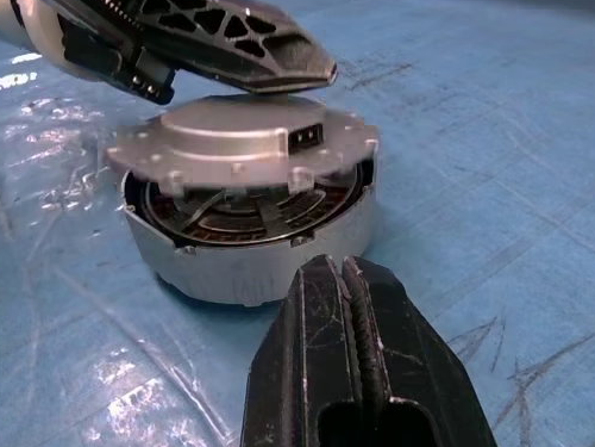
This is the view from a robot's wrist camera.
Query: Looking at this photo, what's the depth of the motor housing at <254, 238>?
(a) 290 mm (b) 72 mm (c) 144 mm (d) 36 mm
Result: (c)
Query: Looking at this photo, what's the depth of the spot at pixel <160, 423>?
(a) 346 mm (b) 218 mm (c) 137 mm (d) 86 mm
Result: (c)
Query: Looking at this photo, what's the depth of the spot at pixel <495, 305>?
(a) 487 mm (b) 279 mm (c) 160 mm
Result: (c)
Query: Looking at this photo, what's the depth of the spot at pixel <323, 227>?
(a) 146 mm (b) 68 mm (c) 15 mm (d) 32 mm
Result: (a)
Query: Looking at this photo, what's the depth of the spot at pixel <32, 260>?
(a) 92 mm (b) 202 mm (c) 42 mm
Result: (b)
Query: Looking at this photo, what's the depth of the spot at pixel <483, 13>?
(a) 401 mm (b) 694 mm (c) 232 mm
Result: (a)
